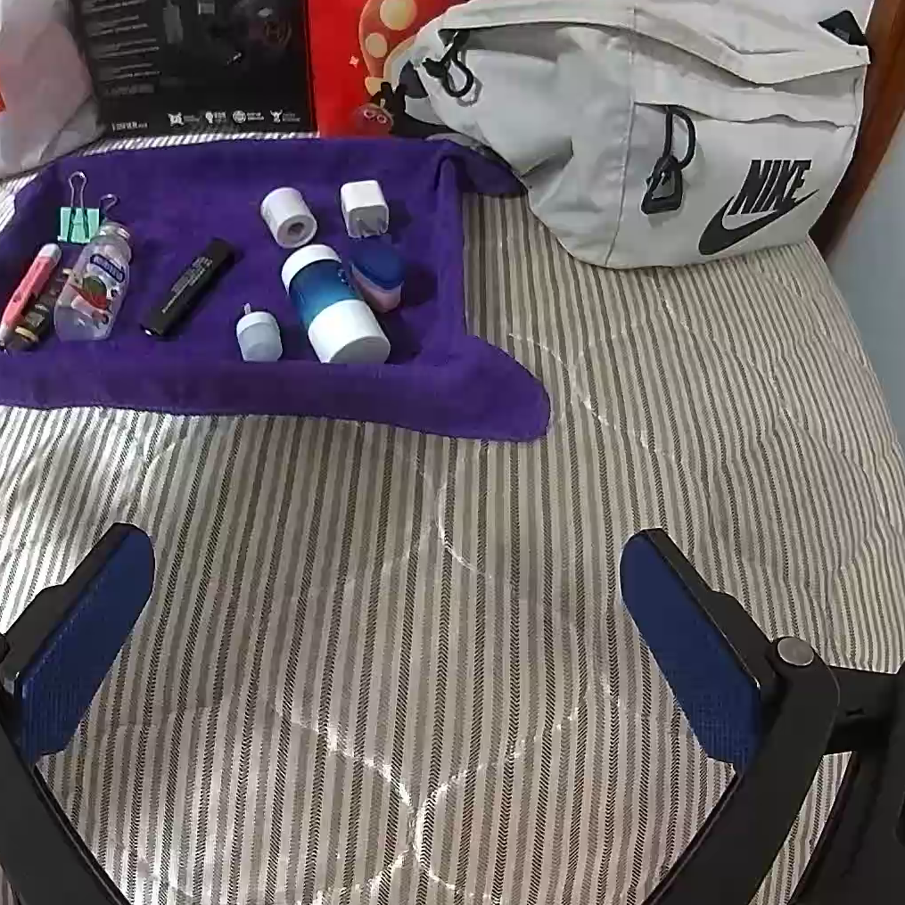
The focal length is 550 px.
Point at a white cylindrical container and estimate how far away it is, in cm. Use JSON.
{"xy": [344, 333], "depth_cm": 26.9}
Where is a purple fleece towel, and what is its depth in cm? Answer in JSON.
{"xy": [444, 382], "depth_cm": 25.5}
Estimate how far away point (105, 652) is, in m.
0.081
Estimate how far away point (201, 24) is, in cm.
36.2
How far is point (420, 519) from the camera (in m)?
0.254
